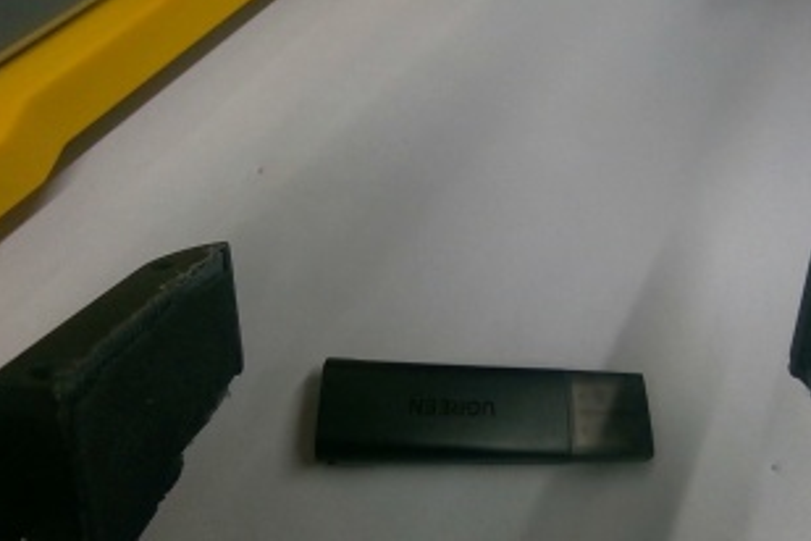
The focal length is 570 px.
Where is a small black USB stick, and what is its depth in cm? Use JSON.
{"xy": [481, 411], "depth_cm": 10.4}
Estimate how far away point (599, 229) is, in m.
0.138
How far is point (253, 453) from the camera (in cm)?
10.7
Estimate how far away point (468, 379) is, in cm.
10.7
